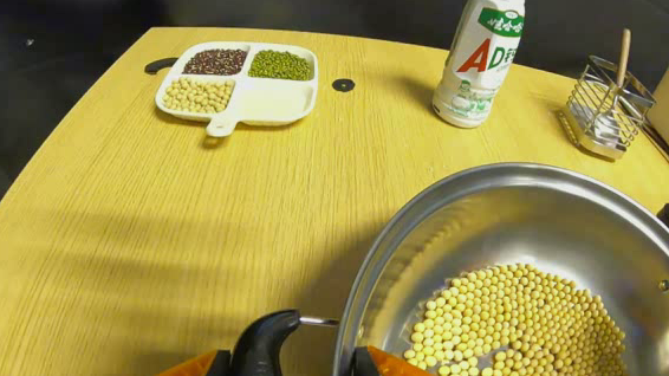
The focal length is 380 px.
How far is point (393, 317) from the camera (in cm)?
19.0
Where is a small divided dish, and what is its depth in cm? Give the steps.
Position in the image: (268, 99)
Edge pixels: (157, 89), (317, 89)
Span in pixels = 317 − 157 = 160 px
Physical span ≈ 16.0 cm
Depth = focal length × physical span / span in pixels = 380 × 16.0 / 160 = 38.0 cm
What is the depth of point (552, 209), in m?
0.212
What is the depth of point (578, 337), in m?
0.184
